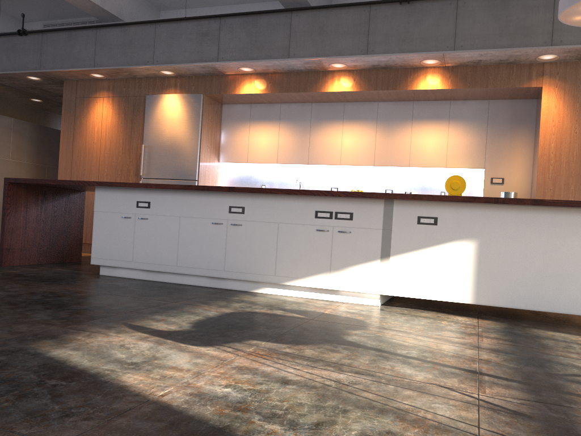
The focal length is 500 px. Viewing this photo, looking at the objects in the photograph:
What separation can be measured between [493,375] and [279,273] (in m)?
2.49

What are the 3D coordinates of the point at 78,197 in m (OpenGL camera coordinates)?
(-2.98, 0.40, -6.39)

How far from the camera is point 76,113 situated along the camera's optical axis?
7.94m

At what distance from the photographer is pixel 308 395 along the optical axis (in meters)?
1.92

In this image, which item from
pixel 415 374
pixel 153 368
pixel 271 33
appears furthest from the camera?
pixel 271 33

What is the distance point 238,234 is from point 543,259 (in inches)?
103

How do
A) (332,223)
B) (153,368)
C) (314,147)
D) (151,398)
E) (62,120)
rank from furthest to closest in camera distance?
(62,120) > (314,147) > (332,223) > (153,368) > (151,398)

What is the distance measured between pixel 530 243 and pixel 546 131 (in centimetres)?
248

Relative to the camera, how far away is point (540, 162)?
582cm

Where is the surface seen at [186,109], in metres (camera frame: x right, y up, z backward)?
(-1.80, 1.72, -7.24)

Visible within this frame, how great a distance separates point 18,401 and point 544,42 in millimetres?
5683

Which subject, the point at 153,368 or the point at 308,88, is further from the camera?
the point at 308,88

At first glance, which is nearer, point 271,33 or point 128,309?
point 128,309

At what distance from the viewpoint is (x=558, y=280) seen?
151 inches

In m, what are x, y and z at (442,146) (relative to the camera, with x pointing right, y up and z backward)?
(1.74, 1.10, -6.71)

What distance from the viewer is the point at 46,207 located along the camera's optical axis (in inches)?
234

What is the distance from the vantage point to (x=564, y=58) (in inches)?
222

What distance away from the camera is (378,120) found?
6979 millimetres

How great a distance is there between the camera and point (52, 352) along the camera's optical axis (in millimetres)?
2279

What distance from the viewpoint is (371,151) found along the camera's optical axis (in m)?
7.00

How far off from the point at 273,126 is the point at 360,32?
203 cm

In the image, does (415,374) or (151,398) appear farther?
(415,374)

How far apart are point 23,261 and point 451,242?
15.4 ft
